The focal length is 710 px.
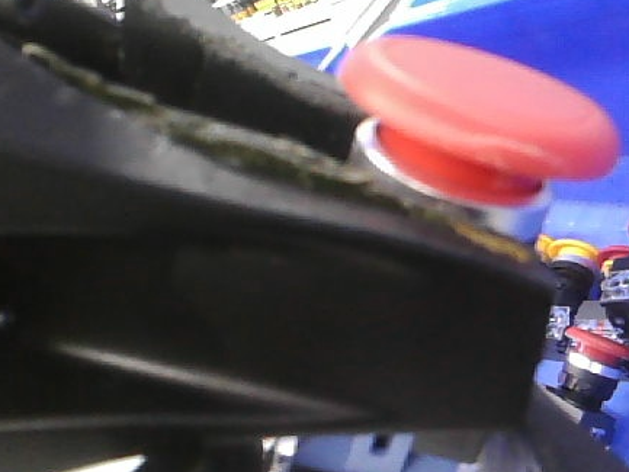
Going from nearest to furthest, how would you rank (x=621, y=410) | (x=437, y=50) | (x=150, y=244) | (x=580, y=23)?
1. (x=150, y=244)
2. (x=437, y=50)
3. (x=621, y=410)
4. (x=580, y=23)

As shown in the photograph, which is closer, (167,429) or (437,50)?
(167,429)

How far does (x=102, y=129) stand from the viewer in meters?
0.08

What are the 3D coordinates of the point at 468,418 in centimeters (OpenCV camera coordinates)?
(1.8, 2.1, 8.3)

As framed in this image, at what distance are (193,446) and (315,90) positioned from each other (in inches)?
2.52

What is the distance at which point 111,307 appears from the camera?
8.0cm

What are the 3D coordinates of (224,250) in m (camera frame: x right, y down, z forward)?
(-0.010, 0.002, 0.077)

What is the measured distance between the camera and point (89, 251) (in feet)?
0.26

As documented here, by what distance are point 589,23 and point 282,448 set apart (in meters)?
0.43

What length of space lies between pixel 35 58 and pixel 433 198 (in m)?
0.05

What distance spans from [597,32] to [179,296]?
0.44 metres

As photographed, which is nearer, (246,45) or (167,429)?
(167,429)

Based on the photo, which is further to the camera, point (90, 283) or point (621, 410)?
point (621, 410)

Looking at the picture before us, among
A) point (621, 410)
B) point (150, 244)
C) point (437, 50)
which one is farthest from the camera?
point (621, 410)

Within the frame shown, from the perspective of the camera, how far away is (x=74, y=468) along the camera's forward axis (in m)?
0.09

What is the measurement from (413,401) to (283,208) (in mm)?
27

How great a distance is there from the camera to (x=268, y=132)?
127 mm

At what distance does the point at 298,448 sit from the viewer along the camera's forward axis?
87 millimetres

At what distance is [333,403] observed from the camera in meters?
0.08

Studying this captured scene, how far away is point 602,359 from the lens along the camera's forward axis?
14.51 inches

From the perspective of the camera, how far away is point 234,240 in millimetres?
76

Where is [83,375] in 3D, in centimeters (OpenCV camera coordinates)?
(-2.6, 1.6, 8.3)

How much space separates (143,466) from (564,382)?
0.34m
